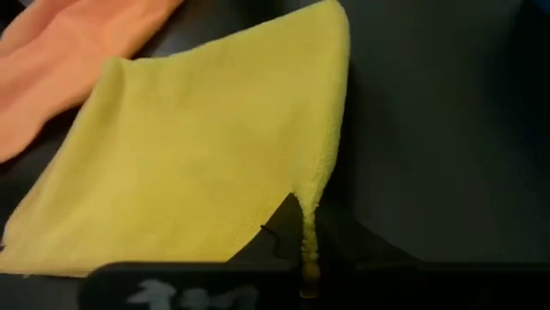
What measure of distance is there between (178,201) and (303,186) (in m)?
0.08

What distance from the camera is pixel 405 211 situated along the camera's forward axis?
11.7 centimetres

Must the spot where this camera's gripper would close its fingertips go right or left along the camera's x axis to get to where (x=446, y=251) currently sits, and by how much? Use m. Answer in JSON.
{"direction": "right", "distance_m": 0.054}

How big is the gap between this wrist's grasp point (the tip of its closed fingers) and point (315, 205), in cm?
1.8

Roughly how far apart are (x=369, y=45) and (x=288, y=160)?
9.8 cm

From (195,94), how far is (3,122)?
0.803ft

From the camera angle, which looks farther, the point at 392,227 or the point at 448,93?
the point at 448,93

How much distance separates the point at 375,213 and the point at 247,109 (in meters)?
0.09

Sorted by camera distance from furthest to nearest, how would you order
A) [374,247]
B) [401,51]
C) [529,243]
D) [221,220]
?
1. [401,51]
2. [221,220]
3. [529,243]
4. [374,247]

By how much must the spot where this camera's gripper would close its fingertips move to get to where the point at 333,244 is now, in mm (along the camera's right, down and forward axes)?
(4, 3, -39)

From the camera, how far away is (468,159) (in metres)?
0.12

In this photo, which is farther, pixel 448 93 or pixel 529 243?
pixel 448 93

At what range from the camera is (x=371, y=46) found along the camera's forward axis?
0.17 meters

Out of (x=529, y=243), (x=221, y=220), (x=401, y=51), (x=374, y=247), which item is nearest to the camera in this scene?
(x=374, y=247)

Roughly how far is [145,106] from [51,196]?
8.2cm

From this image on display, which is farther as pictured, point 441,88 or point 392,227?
point 441,88

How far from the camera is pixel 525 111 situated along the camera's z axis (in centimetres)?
12.1

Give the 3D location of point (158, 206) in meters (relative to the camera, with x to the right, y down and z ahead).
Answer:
(-0.064, 0.027, 0.152)

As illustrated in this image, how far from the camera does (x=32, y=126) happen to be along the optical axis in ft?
0.84

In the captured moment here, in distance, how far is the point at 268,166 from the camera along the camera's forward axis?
14.0cm

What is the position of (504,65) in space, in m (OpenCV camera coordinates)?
(0.113, -0.045, 0.136)

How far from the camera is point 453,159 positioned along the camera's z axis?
0.397 feet

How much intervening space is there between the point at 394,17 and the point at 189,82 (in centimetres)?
14.1

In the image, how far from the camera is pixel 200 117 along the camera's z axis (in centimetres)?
17.2

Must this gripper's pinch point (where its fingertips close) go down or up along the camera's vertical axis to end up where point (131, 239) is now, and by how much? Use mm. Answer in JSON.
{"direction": "down", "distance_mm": 26}

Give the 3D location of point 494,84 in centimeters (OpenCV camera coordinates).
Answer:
(10.5, -3.5, 13.3)

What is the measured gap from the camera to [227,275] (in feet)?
0.11
